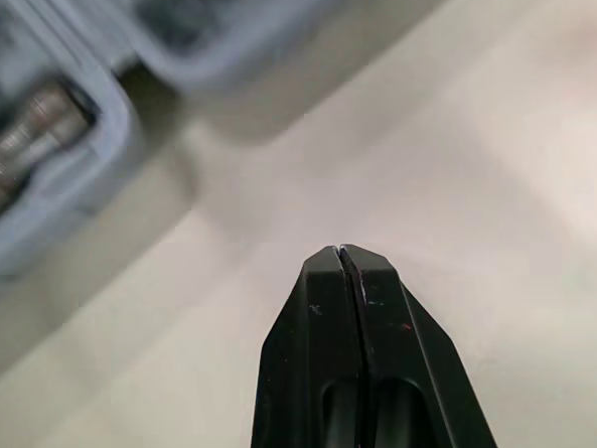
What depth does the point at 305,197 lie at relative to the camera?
0.11 m

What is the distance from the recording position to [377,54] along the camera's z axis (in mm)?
114

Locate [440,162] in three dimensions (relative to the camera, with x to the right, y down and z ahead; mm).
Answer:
(40, -17, 110)

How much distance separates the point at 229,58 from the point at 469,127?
69 mm

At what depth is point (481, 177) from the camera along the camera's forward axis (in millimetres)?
108

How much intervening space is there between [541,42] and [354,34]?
5.5 centimetres

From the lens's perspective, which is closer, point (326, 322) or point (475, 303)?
point (326, 322)

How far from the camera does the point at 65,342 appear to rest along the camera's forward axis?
4.12 inches

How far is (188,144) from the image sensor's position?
0.365 ft

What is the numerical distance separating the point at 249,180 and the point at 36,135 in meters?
0.05

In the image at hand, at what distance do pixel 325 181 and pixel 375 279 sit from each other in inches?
1.65

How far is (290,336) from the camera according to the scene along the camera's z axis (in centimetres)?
6.5

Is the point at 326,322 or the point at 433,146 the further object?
the point at 433,146

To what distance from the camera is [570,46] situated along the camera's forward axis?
114 mm

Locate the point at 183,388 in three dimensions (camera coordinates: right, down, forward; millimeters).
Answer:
(-30, 43, 102)

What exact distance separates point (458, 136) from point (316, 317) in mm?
73

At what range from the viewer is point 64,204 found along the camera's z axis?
93mm

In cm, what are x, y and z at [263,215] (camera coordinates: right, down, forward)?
(-1.0, -0.2, 10.9)

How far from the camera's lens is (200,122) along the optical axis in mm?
112

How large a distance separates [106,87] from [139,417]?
0.08 m
